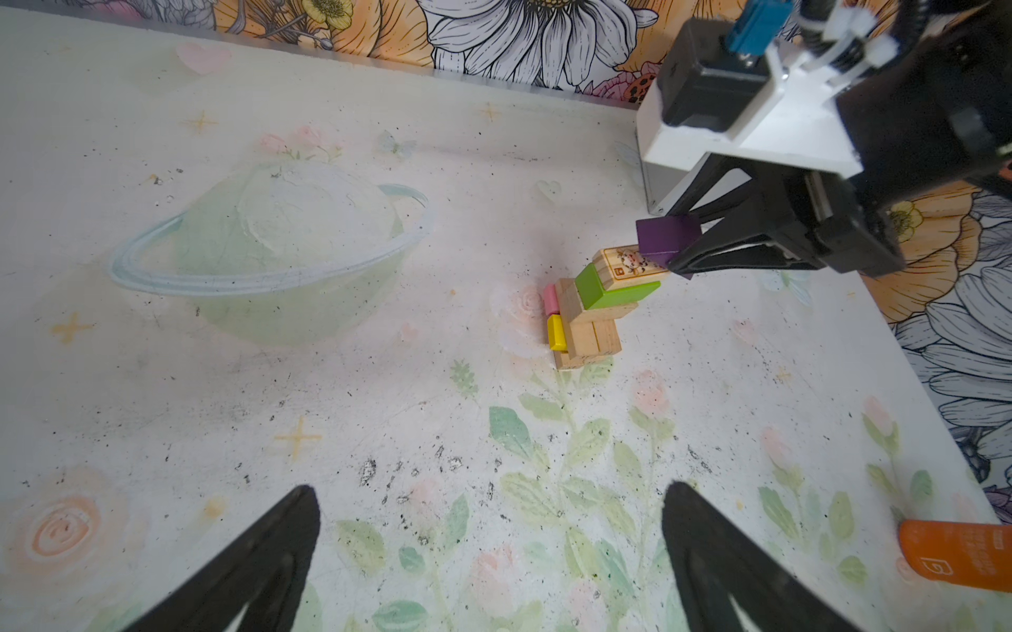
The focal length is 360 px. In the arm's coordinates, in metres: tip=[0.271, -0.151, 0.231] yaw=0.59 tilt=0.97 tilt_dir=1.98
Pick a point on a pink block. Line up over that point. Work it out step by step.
Pink block: at (550, 295)
Spot straight below the gripper: (420, 506)
Error right in the image ≈ 0.112 m
Error up in the image ≈ 0.176 m
Image right, in the arm's axes = (cos(yaw), sin(yaw)) = (cos(0.59), sin(0.59)) = (0.831, 0.556)
Image up, in the arm's axes = (-sin(yaw), cos(yaw)) = (-0.556, 0.831)
Move = error right × image right + error up × image up = 0.112 × (0.831, 0.556) + 0.176 × (-0.556, 0.831) = (-0.005, 0.209) m
Target = tip + move = (0.271, -0.151) + (-0.005, 0.209) = (0.266, 0.058) m
Length of the move = √((-0.005)² + 0.209²) = 0.209 m
Lined up before moving (within 0.02 m)? 0.209 ≥ 0.02, so no
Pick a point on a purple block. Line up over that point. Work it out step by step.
Purple block: at (669, 233)
Spot straight below the gripper: (420, 506)
Error right in the image ≈ 0.146 m
Error up in the image ≈ 0.159 m
Image right, in the arm's axes = (cos(yaw), sin(yaw)) = (cos(0.59), sin(0.59)) = (0.831, 0.556)
Image up, in the arm's axes = (-sin(yaw), cos(yaw)) = (-0.556, 0.831)
Move = error right × image right + error up × image up = 0.146 × (0.831, 0.556) + 0.159 × (-0.556, 0.831) = (0.033, 0.213) m
Target = tip + move = (0.271, -0.151) + (0.033, 0.213) = (0.304, 0.062) m
Length of the move = √(0.033² + 0.213²) = 0.216 m
Lined up before moving (within 0.02 m)? 0.216 ≥ 0.02, so no
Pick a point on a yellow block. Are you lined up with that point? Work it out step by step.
Yellow block: at (556, 336)
Spot straight below the gripper: (420, 506)
Error right in the image ≈ 0.115 m
Error up in the image ≈ 0.134 m
Image right, in the arm's axes = (cos(yaw), sin(yaw)) = (cos(0.59), sin(0.59)) = (0.831, 0.556)
Image up, in the arm's axes = (-sin(yaw), cos(yaw)) = (-0.556, 0.831)
Move = error right × image right + error up × image up = 0.115 × (0.831, 0.556) + 0.134 × (-0.556, 0.831) = (0.021, 0.175) m
Target = tip + move = (0.271, -0.151) + (0.021, 0.175) = (0.292, 0.024) m
Length of the move = √(0.021² + 0.175²) = 0.176 m
Lined up (within 0.02 m)? 0.176 ≥ 0.02, so no
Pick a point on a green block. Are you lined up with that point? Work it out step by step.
Green block: at (595, 299)
Spot straight below the gripper: (420, 506)
Error right in the image ≈ 0.122 m
Error up in the image ≈ 0.140 m
Image right, in the arm's axes = (cos(yaw), sin(yaw)) = (cos(0.59), sin(0.59)) = (0.831, 0.556)
Image up, in the arm's axes = (-sin(yaw), cos(yaw)) = (-0.556, 0.831)
Move = error right × image right + error up × image up = 0.122 × (0.831, 0.556) + 0.140 × (-0.556, 0.831) = (0.024, 0.184) m
Target = tip + move = (0.271, -0.151) + (0.024, 0.184) = (0.295, 0.033) m
Length of the move = √(0.024² + 0.184²) = 0.186 m
Lined up (within 0.02 m)? 0.186 ≥ 0.02, so no
